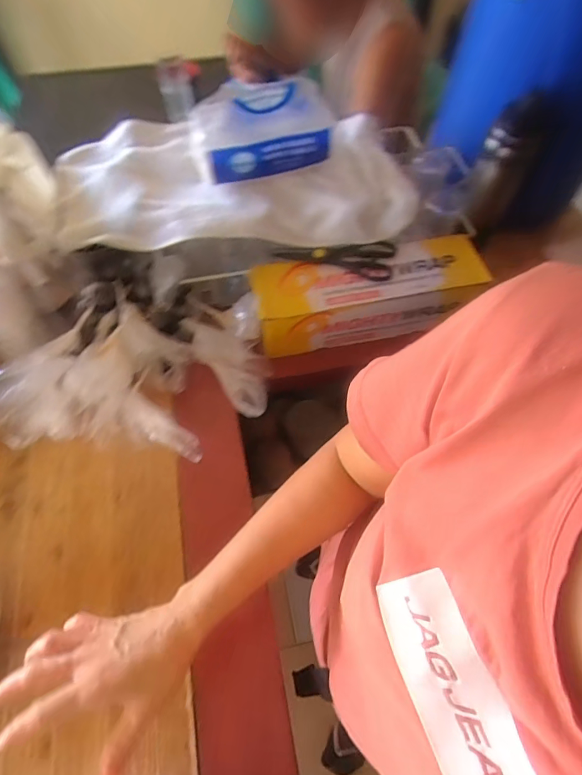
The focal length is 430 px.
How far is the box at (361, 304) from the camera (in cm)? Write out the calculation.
Opposite edges: (258, 313), (491, 275)
Actual span ≈ 39.2 cm
Span in the image = sqrt((491 - 258)^2 + (313 - 275)^2) = 236 px
Depth = focal length * actual span / span in the image = 430 * 39.2 / 236 = 71.4 cm
